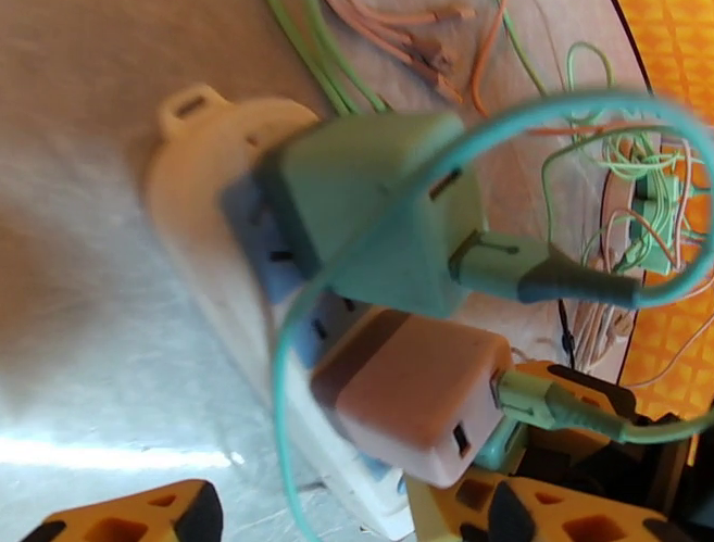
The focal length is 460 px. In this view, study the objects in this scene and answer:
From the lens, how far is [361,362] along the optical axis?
125 millimetres

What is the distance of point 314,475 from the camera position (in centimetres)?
18.7

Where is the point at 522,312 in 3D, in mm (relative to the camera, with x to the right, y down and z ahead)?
(111, 28, 294)

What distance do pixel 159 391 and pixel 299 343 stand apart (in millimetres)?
50

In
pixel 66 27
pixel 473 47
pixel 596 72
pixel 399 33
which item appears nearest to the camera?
pixel 66 27

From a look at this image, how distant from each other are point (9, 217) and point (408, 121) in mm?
102

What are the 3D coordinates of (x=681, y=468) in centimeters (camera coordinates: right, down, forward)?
(11.6, 7.0, 11.7)

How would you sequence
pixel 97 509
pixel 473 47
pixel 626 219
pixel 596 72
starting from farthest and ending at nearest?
pixel 626 219 → pixel 596 72 → pixel 473 47 → pixel 97 509

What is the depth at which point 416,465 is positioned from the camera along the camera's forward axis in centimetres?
10.7

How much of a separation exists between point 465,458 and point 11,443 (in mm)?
131

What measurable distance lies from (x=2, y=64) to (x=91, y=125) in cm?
3.4

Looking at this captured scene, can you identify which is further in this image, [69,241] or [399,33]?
[399,33]

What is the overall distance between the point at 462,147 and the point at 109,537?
100mm

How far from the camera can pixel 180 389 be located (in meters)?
0.137

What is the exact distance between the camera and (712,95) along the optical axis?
49.4cm

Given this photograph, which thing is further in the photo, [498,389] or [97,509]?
[498,389]

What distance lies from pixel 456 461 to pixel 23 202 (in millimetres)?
131

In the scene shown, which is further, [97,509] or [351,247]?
[351,247]

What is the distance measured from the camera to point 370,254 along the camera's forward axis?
96 millimetres

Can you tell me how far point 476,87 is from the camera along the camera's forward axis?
208 mm

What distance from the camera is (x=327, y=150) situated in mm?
91

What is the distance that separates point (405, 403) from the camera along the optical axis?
0.358 ft

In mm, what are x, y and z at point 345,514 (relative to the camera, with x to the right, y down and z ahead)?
(-6, 123, 207)
